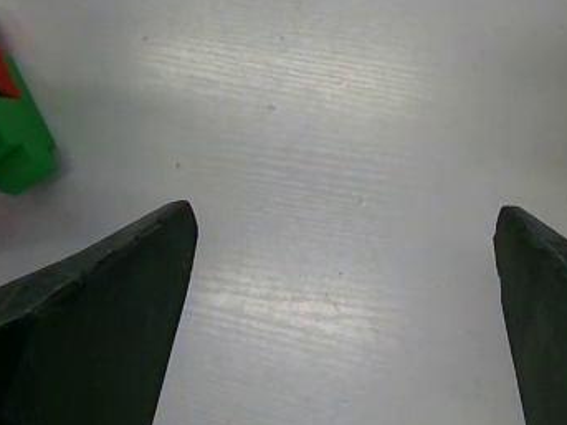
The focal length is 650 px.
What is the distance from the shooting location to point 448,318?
1.075 ft

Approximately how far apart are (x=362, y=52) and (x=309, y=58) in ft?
0.095

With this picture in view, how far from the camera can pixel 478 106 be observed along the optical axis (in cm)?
31.2

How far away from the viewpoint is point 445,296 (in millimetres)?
327

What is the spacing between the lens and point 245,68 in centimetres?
35.3

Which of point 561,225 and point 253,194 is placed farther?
point 253,194

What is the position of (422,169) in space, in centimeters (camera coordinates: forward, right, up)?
(32.5, 7.1, 2.2)

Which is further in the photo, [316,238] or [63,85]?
[63,85]

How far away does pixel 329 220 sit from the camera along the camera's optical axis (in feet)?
1.130

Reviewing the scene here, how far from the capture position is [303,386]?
0.358m

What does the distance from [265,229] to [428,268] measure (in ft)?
0.295

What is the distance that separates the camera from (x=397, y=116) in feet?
1.072

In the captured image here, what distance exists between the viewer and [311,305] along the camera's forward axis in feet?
1.155

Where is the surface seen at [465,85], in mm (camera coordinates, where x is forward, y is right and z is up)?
(313, 91, 63)

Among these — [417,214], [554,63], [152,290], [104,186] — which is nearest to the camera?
[152,290]

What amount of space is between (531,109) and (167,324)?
231mm

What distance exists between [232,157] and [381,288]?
4.19 inches

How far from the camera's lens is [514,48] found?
11.94 inches

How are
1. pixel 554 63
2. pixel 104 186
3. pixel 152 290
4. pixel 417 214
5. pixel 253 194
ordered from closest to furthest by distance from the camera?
1. pixel 152 290
2. pixel 554 63
3. pixel 417 214
4. pixel 253 194
5. pixel 104 186

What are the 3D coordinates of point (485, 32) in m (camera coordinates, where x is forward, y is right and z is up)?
(0.307, 0.100, 0.089)

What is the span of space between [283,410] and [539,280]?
0.276 m

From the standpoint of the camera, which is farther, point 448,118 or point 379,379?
point 379,379

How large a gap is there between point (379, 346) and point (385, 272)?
0.039 m
